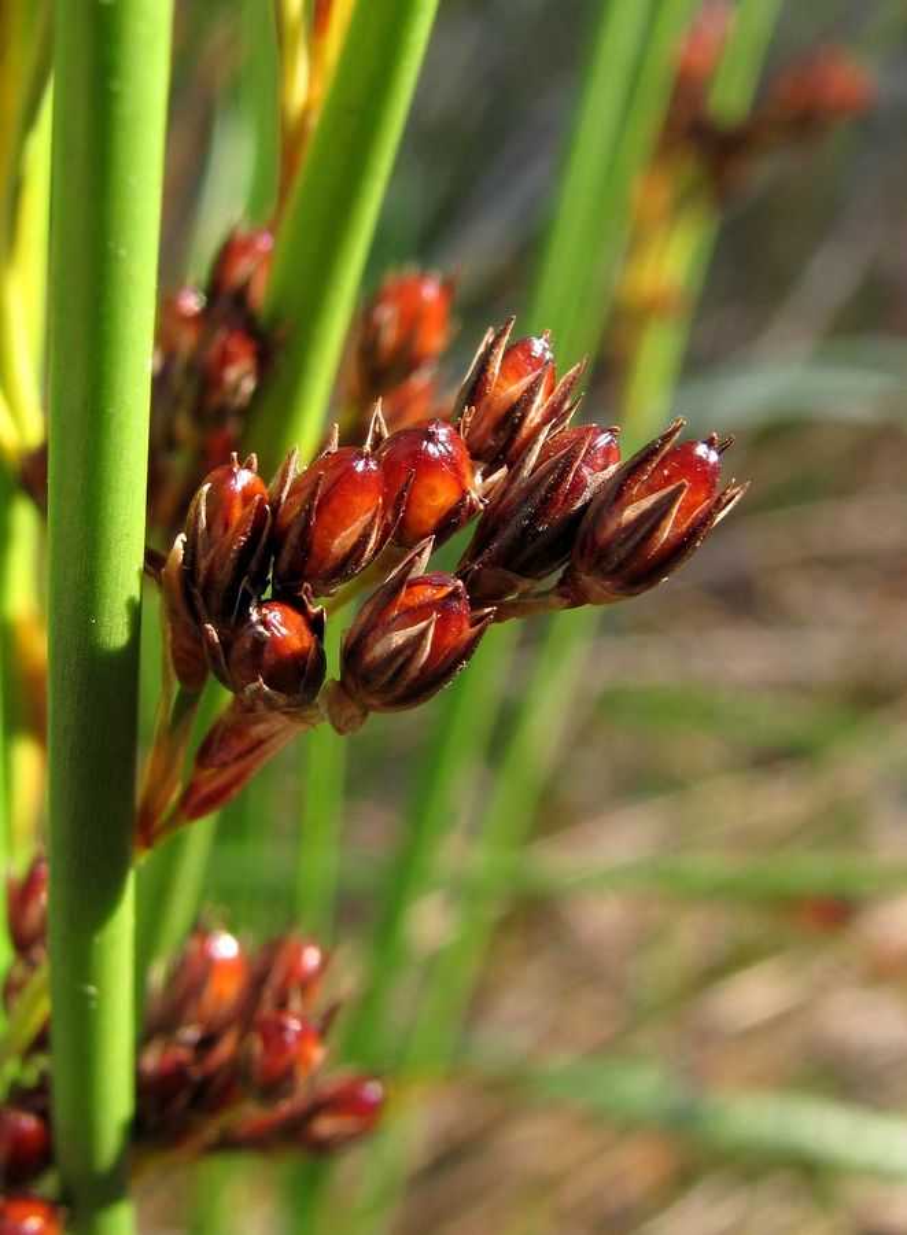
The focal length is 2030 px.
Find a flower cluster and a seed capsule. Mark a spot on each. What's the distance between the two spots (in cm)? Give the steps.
Flower cluster: at (390, 545), depth ≈ 4.9 cm
Seed capsule: at (405, 644), depth ≈ 4.5 cm
Difference across the image ≈ 0.2 cm
Depth difference = 4.9 − 4.5 = 0.4 cm
Distance = √(difference across the image² + depth difference²) = √(0.2² + 0.4²) = 0.4 cm
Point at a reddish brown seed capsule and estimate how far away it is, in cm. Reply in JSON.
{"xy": [648, 519], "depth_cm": 4.6}
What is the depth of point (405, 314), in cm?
6.4
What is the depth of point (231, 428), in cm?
5.8
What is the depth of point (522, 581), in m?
0.048
